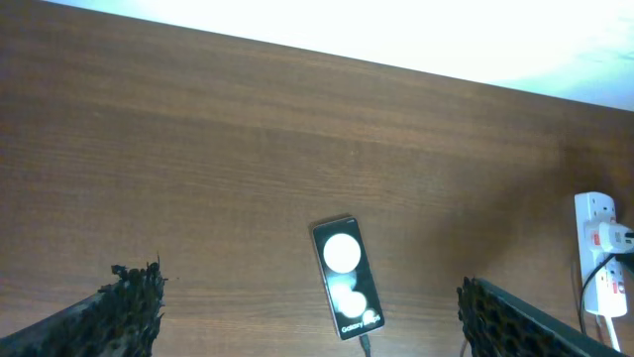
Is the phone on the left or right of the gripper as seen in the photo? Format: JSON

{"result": "right"}

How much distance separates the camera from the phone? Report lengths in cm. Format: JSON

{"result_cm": 47.1}

